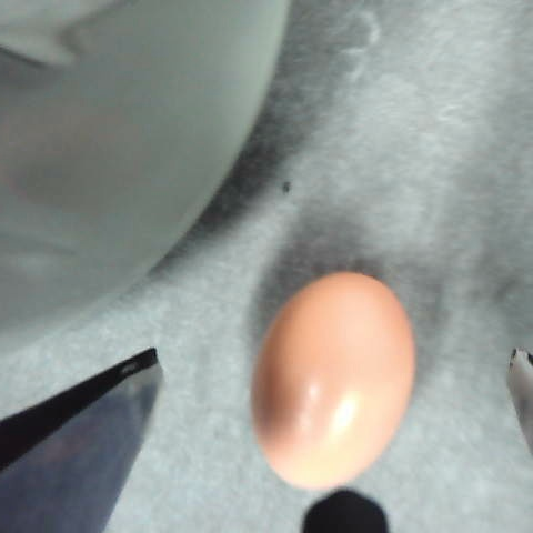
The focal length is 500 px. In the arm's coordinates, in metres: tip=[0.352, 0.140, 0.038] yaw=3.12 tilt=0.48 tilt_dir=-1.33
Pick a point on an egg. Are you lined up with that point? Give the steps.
Egg: pixel (331, 379)
Spot straight below the gripper: (337, 361)
Error right in the image ≈ -0.001 m
Error up in the image ≈ -0.004 m
Image right, in the arm's axes = (cos(yaw), sin(yaw)) = (cos(3.12), sin(3.12)) = (-1.000, 0.022)
Image up, in the arm's axes = (-sin(yaw), cos(yaw)) = (-0.022, -1.000)
Move = error right × image right + error up × image up = -0.001 × (-1.000, 0.022) + (-0.004) × (-0.022, -1.000) = (0.001, 0.004) m
Target = tip + move = (0.352, 0.140) + (0.001, 0.004) = (0.353, 0.144) m
Distance to move = √(0.001² + 0.004²) = 0.004 m
Lined up (within 0.02 m)? 0.004 < 0.02, so yes
